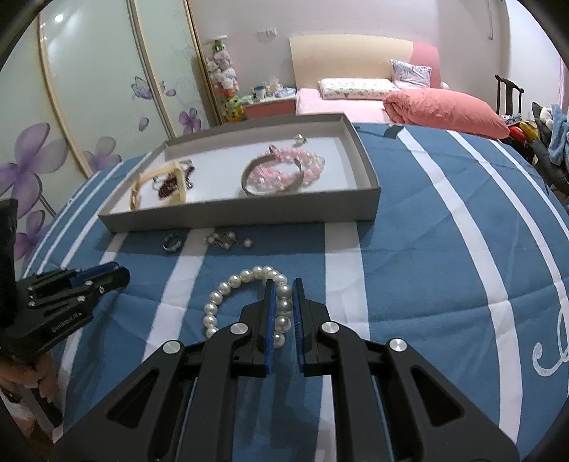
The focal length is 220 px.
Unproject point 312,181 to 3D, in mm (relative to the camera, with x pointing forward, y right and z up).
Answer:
(228, 30, 52)

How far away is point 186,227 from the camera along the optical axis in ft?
0.68

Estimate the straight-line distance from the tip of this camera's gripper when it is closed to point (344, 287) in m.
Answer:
0.04

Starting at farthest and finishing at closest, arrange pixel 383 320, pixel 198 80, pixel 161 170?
pixel 198 80
pixel 161 170
pixel 383 320

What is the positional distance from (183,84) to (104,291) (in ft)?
6.34

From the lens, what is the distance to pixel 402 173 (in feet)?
0.73

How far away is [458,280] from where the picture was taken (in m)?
0.12

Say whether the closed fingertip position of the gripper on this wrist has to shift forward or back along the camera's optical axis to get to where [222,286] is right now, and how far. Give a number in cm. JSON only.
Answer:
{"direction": "forward", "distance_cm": 2.2}

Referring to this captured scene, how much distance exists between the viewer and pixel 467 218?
161 mm

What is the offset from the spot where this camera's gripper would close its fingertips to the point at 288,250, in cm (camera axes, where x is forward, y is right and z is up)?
(4.3, 0.2, 2.1)

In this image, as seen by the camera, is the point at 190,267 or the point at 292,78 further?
the point at 292,78

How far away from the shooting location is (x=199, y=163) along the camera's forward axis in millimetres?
312

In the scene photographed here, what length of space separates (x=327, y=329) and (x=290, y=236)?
115 mm

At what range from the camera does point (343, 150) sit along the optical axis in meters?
0.27

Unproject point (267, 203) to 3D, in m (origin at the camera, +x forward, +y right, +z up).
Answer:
(0.174, -0.013, 0.022)

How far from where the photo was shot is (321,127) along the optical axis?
30.7 cm

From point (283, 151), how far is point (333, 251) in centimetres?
15.7

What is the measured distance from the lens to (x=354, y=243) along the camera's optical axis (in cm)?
16.7

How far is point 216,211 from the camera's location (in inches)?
7.26

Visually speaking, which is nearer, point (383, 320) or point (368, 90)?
point (383, 320)

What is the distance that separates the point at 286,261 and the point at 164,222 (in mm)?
134

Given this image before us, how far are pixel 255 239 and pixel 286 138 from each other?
20.1 centimetres

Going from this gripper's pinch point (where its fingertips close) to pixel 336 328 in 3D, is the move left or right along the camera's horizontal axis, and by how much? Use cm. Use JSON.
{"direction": "right", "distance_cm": 1.8}

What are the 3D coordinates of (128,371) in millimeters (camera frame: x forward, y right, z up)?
(110, -120, -109)

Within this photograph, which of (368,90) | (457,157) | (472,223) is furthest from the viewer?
(368,90)

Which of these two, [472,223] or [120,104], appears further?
[120,104]

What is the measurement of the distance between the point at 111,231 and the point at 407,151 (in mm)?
419
